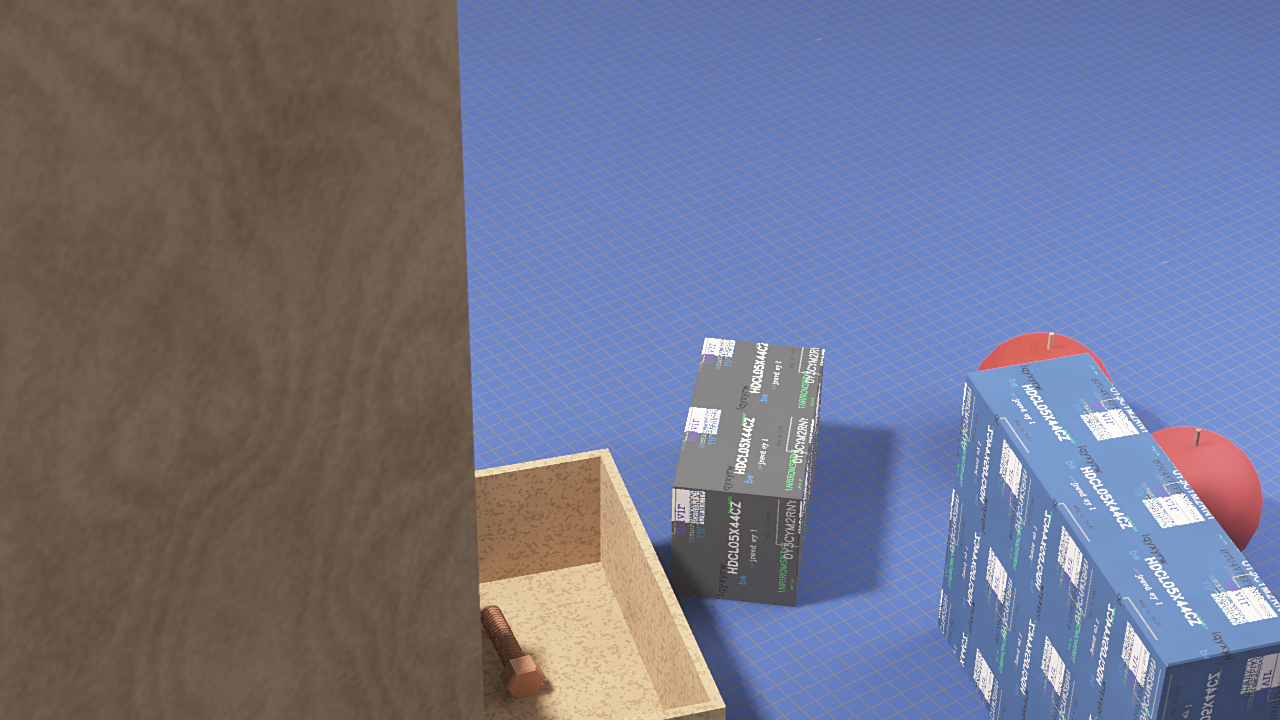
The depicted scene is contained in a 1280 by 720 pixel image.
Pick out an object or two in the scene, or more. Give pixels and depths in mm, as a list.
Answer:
- bolt (509, 651): 1182 mm

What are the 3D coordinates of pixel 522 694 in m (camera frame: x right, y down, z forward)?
(-0.059, 0.167, 1.173)

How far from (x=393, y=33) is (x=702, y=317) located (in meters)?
0.977

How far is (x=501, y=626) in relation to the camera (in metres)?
1.197

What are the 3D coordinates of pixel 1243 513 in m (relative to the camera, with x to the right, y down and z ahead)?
(0.315, 0.080, 1.224)

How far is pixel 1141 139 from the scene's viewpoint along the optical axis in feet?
5.389

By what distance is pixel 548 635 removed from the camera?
3.983 feet

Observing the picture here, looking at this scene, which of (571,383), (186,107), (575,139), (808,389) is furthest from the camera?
(575,139)

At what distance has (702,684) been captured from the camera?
1083 millimetres

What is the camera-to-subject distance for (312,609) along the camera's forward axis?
540 millimetres

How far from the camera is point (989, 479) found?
3.692 ft

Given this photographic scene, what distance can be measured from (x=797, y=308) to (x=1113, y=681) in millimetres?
490

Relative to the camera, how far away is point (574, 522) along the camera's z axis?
124.1cm

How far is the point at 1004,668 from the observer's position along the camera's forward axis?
3.755 feet

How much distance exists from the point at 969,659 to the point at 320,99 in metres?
0.778

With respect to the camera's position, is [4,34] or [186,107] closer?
[4,34]

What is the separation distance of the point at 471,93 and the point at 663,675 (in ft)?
2.117
